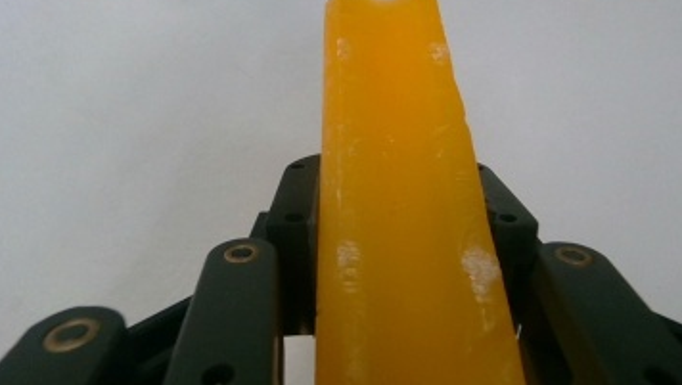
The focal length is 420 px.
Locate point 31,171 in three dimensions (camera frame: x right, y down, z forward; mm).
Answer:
(-132, -9, 182)

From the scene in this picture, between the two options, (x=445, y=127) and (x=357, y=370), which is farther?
(x=445, y=127)

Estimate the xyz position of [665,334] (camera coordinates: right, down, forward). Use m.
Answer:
(0.046, 0.020, 0.056)

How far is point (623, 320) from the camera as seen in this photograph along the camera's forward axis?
0.06 metres

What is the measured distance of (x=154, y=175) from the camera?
0.18m

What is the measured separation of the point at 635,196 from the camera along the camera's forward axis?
0.578ft

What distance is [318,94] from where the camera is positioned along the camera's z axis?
0.622ft

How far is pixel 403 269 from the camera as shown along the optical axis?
0.07 m

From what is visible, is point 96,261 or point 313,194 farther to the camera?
point 96,261

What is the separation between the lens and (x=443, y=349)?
0.07 metres

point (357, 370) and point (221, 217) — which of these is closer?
point (357, 370)

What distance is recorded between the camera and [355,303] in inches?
2.82

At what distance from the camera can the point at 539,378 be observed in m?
0.07

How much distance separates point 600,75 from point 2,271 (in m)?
0.27

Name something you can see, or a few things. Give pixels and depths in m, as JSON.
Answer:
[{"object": "orange bar", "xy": [410, 230], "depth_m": 0.080}]

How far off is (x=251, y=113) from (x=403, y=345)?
144mm

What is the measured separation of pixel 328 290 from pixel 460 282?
0.02 meters

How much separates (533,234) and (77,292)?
0.561ft
